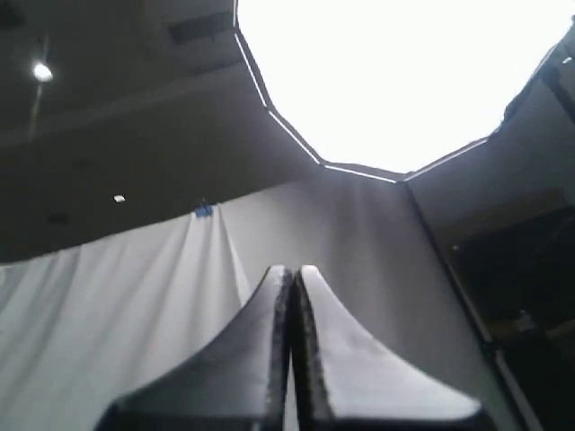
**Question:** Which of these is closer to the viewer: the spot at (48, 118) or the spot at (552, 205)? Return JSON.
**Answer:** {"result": "spot at (552, 205)"}

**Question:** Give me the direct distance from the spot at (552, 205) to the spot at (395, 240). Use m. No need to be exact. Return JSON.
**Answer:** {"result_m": 1.8}

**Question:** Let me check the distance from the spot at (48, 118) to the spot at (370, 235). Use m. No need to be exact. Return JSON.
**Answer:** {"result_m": 3.1}

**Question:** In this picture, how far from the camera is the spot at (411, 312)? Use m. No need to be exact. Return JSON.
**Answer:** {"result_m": 1.2}

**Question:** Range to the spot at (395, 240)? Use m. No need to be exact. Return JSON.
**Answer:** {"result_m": 1.3}

